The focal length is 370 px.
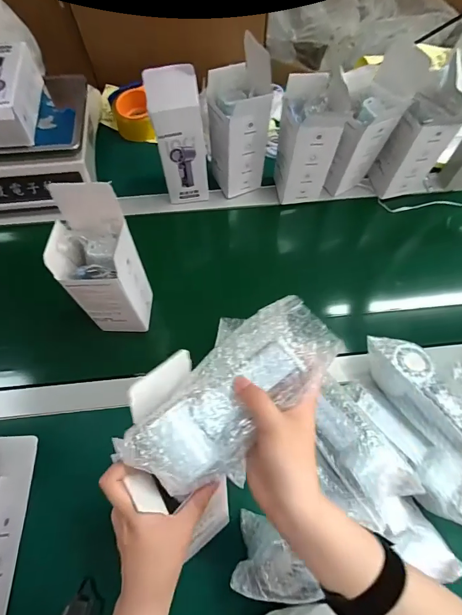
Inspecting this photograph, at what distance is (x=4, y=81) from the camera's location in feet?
1.83

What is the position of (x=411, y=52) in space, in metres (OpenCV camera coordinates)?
(0.255, -0.360, 0.525)

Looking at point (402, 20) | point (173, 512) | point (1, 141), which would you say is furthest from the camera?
point (402, 20)

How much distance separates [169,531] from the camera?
307 millimetres

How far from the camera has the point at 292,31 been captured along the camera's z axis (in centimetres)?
134.0

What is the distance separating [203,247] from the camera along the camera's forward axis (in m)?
0.81

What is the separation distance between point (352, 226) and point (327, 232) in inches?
2.08

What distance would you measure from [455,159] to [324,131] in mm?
279

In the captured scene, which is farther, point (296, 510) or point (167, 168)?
point (167, 168)

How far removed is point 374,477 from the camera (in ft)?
1.34

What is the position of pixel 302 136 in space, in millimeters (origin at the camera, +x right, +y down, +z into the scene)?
(109, -260, 565)

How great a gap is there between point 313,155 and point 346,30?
125.2cm

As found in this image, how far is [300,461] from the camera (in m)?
0.28

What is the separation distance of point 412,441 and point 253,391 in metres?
0.29

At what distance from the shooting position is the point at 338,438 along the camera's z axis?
1.498 ft

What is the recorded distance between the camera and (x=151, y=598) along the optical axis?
289 mm

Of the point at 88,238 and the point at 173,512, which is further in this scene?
the point at 88,238

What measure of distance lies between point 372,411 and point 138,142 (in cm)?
66.9

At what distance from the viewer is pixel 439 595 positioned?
11.66 inches

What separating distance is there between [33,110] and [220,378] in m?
0.57

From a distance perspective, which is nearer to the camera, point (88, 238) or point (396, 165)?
point (88, 238)

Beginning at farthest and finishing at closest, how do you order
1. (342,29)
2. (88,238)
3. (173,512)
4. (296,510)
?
(342,29) → (88,238) → (173,512) → (296,510)

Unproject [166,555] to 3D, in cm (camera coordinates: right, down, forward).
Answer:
(-5.2, 20.0, 30.0)
